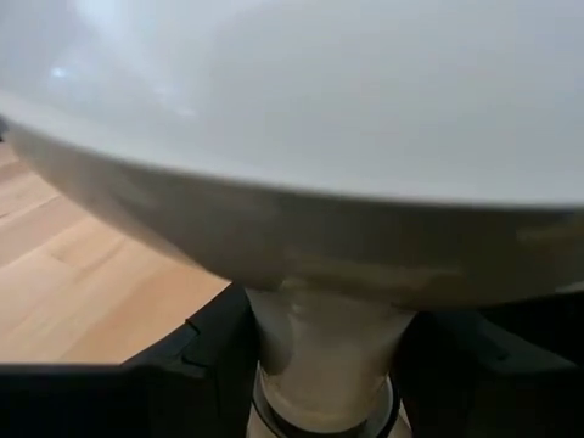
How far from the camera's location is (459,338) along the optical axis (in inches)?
2.65

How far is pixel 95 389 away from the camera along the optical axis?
0.034m

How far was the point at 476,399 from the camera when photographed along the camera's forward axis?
60mm

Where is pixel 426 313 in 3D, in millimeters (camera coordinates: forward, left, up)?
(78, -27, -19)

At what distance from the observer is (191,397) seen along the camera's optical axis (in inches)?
1.90

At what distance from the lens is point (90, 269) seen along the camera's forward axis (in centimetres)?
26.4

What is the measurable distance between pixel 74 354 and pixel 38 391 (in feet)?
0.671

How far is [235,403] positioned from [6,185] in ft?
1.238

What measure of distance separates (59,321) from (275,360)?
0.194m

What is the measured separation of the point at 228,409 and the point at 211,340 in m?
0.012

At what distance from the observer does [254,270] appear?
0.055 m

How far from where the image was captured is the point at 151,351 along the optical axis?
0.207 ft

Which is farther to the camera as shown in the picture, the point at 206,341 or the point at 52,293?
the point at 52,293

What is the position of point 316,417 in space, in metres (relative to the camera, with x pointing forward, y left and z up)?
(0.091, -0.006, -0.046)

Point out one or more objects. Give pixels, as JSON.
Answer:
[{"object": "globe", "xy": [307, 110]}]

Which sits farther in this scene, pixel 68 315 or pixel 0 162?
pixel 0 162

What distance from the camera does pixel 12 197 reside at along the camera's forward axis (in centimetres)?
33.2

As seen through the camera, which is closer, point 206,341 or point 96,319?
point 206,341
